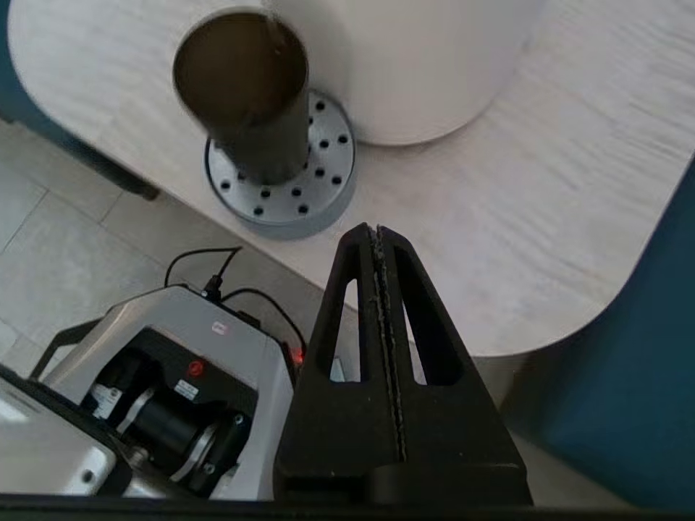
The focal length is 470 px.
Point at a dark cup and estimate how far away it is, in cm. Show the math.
Position in the image: (239, 60)
Endpoints: (180, 98), (307, 96)
Size in the image = sqrt((307 - 180)^2 + (98 - 96)^2) = 127 px
True size: about 7.1 cm
Distance from the camera = focal length * true size / size in the image = 470 * 7.1 / 127 = 26.3 cm
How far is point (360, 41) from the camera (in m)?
0.288
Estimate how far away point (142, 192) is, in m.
1.159
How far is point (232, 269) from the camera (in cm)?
116.3
